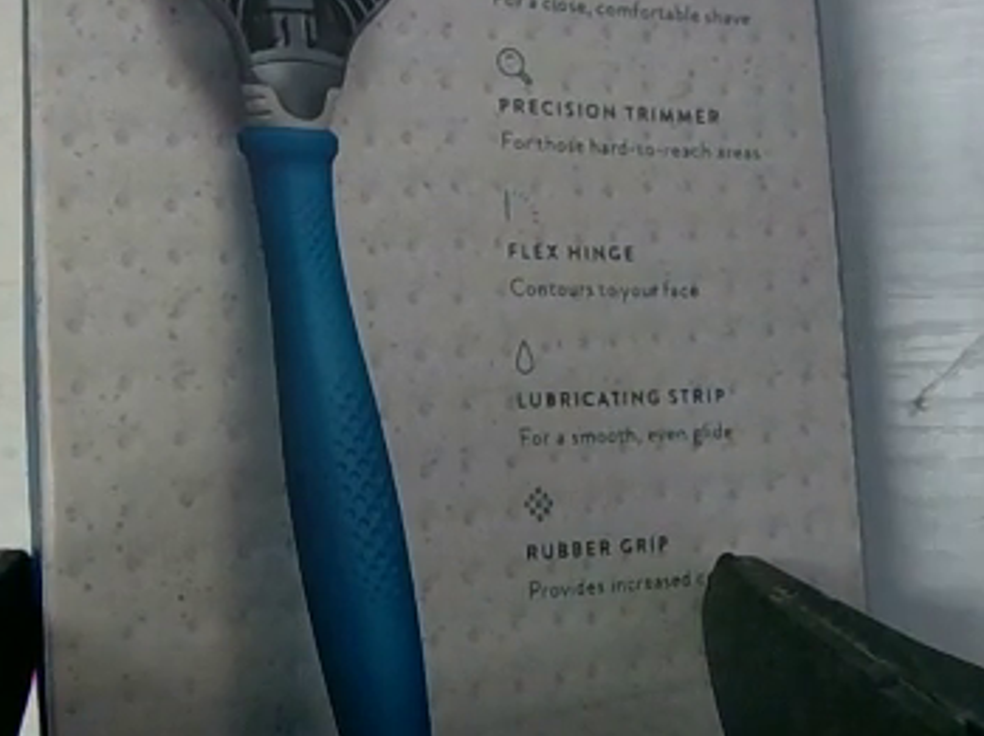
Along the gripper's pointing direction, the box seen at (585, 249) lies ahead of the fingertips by 1.3 inches.
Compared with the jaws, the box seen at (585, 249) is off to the right.
